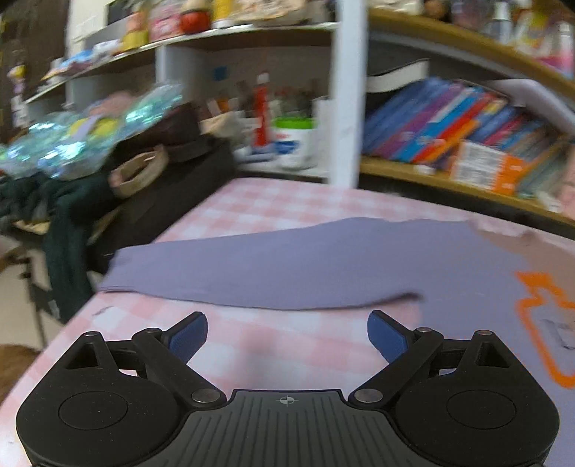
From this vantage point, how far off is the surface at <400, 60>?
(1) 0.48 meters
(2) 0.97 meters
1
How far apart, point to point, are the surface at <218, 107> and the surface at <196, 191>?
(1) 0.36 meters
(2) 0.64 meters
1
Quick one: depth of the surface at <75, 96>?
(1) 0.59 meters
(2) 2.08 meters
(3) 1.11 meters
1
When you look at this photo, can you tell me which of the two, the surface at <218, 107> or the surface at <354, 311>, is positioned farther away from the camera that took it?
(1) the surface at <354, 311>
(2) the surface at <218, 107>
2
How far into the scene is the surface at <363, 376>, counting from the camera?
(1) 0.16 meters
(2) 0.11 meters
1
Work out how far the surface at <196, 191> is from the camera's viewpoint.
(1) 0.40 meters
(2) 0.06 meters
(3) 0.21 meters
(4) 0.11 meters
1
